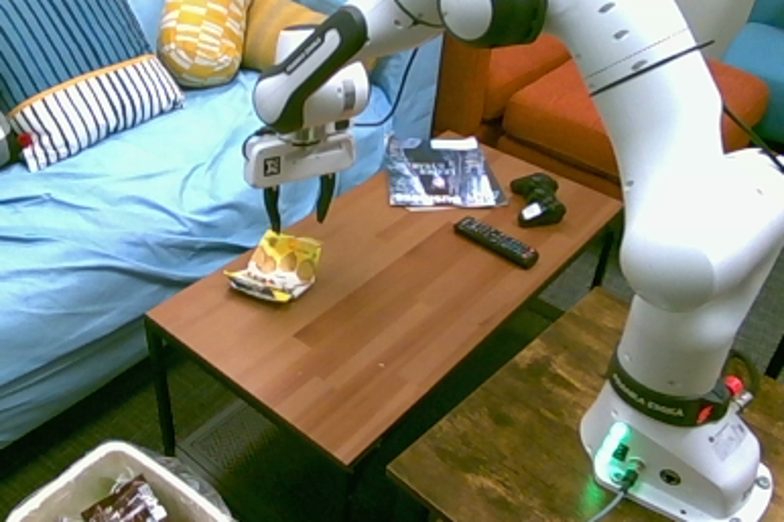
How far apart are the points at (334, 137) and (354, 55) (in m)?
0.309
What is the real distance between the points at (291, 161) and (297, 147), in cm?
2.8
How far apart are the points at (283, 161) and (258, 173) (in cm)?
4.7
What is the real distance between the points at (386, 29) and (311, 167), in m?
0.387
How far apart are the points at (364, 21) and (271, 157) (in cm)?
35.4
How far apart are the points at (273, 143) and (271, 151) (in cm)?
1.3
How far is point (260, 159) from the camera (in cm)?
128.8
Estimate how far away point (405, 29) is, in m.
0.992
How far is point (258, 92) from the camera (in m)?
1.151
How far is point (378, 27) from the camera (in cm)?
100.0
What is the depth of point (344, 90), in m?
1.171
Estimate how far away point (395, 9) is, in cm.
97.9
